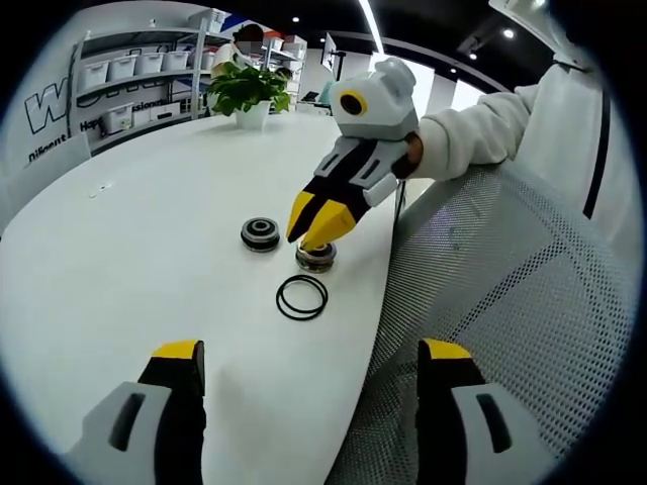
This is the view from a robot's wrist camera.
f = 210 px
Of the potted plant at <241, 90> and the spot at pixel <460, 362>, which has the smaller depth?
That would be the spot at pixel <460, 362>.

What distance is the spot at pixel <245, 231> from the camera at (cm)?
21.9 cm, roughly.

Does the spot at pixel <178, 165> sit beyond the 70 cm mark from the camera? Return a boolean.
false

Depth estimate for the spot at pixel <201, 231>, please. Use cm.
Maybe 23.5 cm.

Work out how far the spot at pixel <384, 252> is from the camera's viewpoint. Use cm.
Close to 26.4 cm.

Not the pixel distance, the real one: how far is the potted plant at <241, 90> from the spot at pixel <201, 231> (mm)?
~717 mm

